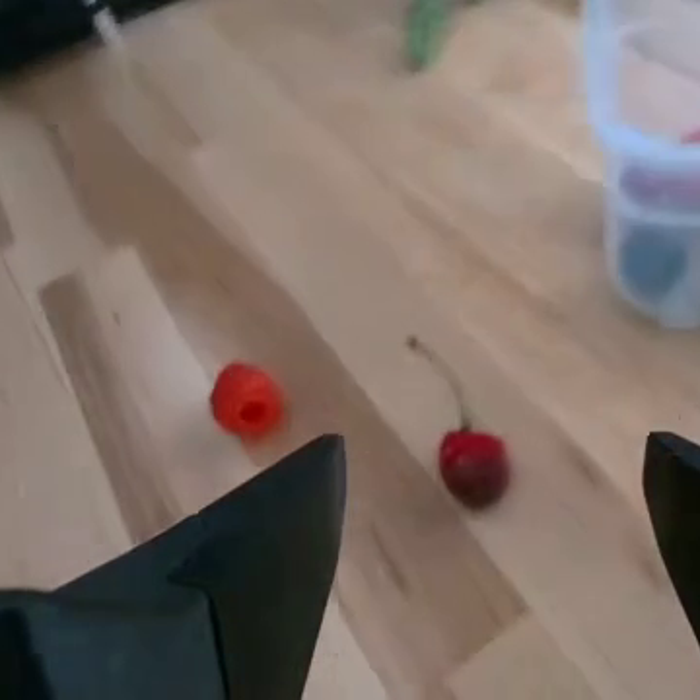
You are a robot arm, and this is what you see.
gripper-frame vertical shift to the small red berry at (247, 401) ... Down: 0.03 meters.
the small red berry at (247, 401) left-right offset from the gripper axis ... Left: 0.07 meters.
